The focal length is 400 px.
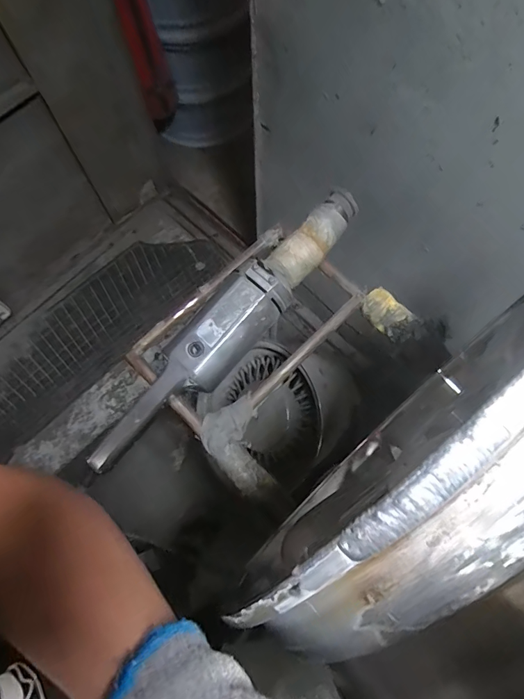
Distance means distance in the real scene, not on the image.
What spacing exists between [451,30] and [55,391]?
4.254 ft

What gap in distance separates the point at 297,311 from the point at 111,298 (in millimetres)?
632

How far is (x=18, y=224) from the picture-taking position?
3.817ft

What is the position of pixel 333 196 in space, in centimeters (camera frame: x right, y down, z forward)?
(10.6, -22.9, 60.0)

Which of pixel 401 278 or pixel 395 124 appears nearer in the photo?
pixel 395 124

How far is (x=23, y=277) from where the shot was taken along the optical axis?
1315 mm

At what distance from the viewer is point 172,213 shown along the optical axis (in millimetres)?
1469

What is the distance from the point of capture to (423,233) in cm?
69.9

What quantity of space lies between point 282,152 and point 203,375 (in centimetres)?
56.5

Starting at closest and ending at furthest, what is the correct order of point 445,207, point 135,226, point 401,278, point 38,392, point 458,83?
1. point 458,83
2. point 445,207
3. point 401,278
4. point 38,392
5. point 135,226

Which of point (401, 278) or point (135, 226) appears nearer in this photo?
point (401, 278)

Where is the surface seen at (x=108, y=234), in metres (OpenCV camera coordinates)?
(-0.538, -0.402, 1.402)

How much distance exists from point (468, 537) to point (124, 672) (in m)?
0.14

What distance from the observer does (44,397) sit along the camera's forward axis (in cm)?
127.2

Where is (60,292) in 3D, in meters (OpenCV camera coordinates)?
(-0.676, -0.192, 1.344)

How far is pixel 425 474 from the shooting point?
146mm

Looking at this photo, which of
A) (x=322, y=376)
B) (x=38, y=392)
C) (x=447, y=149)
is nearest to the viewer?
(x=447, y=149)

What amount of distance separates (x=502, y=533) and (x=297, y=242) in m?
0.48

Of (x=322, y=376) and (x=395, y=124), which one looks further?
(x=322, y=376)

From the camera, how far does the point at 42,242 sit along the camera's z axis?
1259 millimetres

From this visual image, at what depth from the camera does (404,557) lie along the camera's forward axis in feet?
0.55

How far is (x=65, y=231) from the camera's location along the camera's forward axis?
1.29 metres
